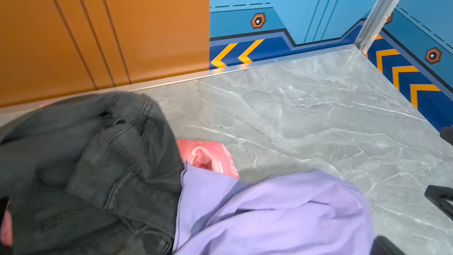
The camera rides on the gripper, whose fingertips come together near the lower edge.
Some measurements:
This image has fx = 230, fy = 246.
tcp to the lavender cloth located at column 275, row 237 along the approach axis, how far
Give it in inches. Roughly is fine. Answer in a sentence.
Counting only the direction the gripper points, the lavender cloth located at column 275, row 237 is ahead of the jaw tips by 8 in.
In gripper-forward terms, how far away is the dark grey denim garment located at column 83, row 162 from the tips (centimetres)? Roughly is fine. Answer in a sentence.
The forward distance from the fingertips along the tool axis to the dark grey denim garment located at column 83, row 162 is 17 cm.
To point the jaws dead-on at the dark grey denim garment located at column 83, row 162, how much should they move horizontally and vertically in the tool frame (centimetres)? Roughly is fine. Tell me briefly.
Move 21 cm left and 8 cm down.
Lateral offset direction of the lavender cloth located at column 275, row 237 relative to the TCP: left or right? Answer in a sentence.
Relative to the gripper, the lavender cloth located at column 275, row 237 is on the right.
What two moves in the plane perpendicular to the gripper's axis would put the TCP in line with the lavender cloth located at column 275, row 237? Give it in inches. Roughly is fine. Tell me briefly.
Move 1 in right and 9 in down.
